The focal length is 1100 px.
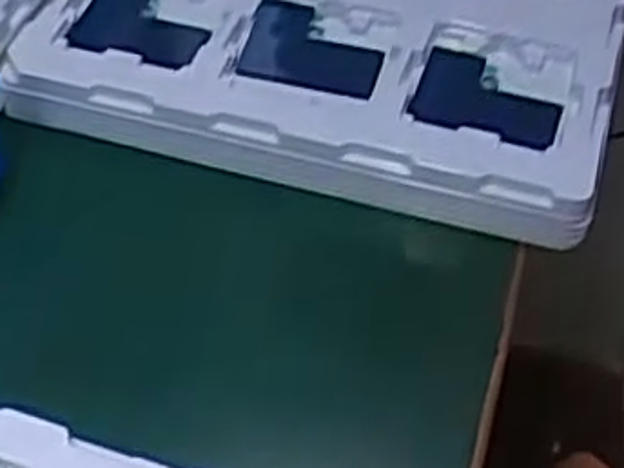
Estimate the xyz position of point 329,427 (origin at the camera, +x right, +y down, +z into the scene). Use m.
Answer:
(0.010, 0.112, 0.649)

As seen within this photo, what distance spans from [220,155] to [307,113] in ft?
0.169

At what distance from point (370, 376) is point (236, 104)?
0.584 ft

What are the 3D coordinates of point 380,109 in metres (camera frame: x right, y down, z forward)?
(0.036, -0.065, 0.579)

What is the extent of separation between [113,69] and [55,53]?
0.038 m

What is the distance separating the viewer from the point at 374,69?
1.975 ft

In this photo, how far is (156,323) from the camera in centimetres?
62.6

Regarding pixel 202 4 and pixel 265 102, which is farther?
pixel 202 4

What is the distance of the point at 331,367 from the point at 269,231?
9.3cm

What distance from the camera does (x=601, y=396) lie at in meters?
0.989

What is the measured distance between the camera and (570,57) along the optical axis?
59.9 centimetres

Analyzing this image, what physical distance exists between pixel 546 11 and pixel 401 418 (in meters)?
0.247

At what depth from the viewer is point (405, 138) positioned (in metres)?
0.561

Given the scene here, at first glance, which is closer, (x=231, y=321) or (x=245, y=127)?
(x=245, y=127)

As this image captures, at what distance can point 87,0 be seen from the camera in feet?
2.069

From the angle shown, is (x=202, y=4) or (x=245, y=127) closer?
(x=245, y=127)

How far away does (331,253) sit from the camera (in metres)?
0.608

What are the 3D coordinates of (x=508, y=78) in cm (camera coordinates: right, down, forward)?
(10.6, -8.4, 59.9)

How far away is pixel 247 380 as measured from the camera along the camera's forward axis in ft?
2.091

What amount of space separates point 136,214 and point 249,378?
11.5cm

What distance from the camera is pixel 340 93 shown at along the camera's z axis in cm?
59.0
